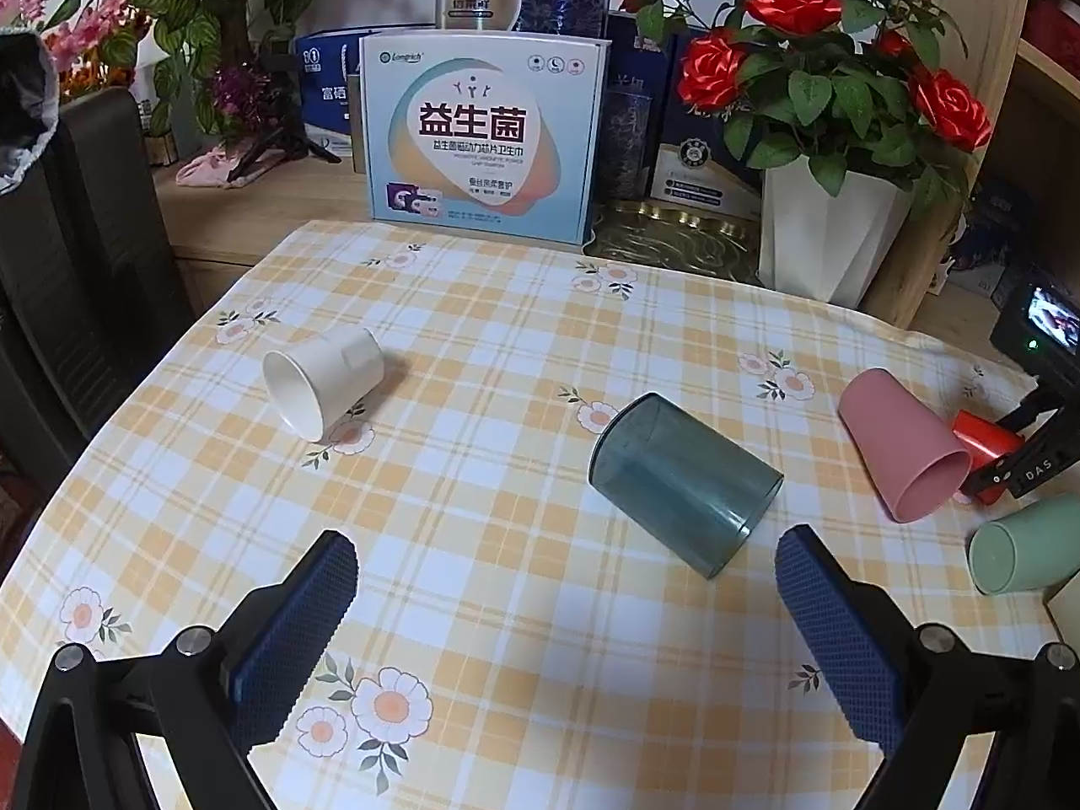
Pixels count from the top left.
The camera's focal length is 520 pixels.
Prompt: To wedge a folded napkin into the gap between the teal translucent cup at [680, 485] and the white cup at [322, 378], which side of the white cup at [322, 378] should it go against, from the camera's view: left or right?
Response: right

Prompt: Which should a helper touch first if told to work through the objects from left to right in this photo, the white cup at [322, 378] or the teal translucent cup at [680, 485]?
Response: the white cup

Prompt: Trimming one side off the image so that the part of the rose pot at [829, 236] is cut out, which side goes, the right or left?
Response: right

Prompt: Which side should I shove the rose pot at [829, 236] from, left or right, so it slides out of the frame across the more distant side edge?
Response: right

